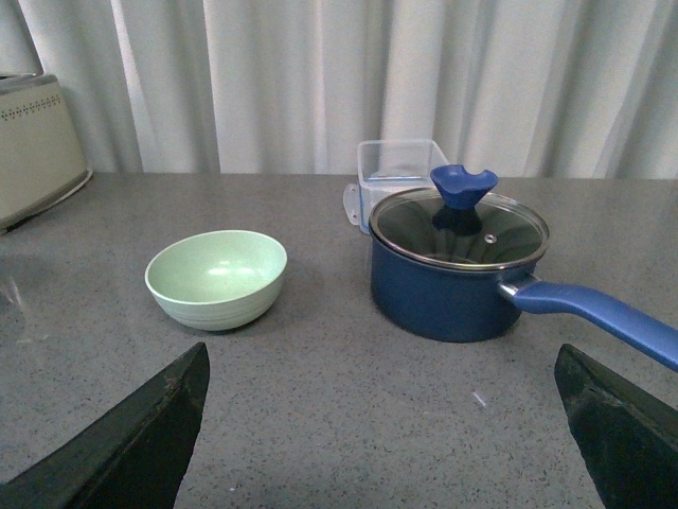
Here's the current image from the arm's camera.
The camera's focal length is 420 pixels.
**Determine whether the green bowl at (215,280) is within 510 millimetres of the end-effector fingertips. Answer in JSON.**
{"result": true}

